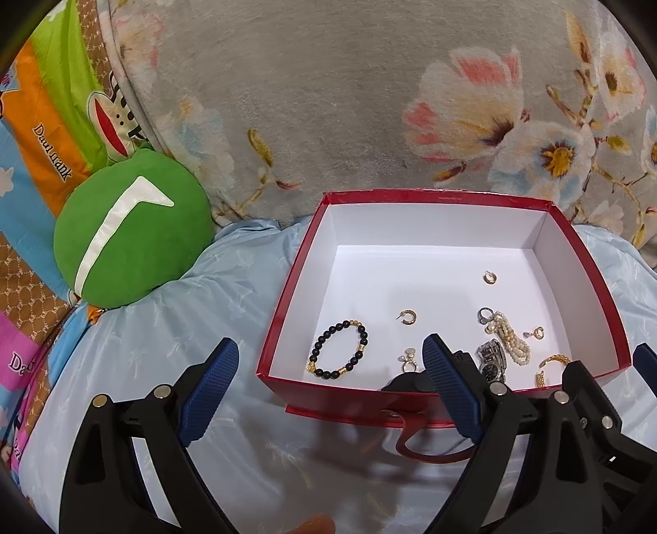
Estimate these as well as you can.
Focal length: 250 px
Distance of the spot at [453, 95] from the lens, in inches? 9.5
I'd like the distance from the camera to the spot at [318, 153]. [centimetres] 35.4
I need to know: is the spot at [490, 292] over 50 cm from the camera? No
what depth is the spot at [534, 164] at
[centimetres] 27.1
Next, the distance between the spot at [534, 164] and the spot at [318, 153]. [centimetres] 34.5
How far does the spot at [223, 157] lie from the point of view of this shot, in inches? 15.0
